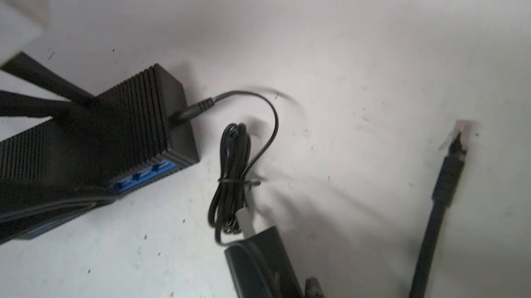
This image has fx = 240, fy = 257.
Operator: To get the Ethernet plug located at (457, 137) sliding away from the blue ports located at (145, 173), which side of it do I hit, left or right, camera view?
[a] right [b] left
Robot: [b]
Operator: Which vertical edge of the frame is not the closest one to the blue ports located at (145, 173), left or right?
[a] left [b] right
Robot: [b]
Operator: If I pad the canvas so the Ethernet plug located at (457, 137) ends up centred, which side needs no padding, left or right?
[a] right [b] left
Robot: [b]
